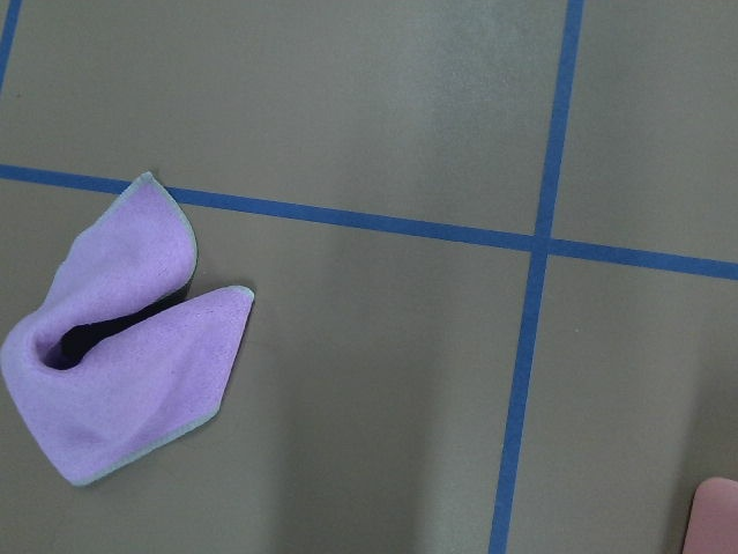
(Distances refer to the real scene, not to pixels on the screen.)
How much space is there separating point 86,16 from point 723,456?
50.6 cm

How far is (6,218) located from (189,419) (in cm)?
19.9

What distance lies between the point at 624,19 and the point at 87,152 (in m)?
0.37

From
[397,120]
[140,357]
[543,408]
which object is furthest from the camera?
[397,120]

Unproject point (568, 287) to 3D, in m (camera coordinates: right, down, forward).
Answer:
(0.121, 0.006, 0.322)

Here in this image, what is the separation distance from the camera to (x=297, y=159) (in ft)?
1.16

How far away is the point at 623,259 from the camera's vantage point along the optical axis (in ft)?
1.05

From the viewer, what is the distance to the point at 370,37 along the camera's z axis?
1.161ft

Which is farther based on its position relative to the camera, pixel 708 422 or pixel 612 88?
pixel 612 88

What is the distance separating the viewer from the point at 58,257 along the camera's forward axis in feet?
1.22

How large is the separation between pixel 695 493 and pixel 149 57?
1.452 feet

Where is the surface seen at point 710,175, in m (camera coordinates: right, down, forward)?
(0.204, -0.061, 0.317)

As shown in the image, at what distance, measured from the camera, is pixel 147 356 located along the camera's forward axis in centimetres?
30.0

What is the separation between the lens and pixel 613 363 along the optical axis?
315 millimetres

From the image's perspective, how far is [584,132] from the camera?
0.33 m

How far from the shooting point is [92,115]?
0.38 metres

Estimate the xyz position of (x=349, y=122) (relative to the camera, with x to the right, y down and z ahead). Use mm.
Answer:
(-13, -102, 350)

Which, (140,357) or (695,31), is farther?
(695,31)

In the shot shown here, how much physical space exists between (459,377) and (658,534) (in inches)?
5.56

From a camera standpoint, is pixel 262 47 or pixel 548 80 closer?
pixel 548 80

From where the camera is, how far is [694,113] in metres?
0.32

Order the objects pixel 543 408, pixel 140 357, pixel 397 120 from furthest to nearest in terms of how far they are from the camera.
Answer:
pixel 397 120, pixel 543 408, pixel 140 357

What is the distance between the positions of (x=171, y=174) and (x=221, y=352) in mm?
128
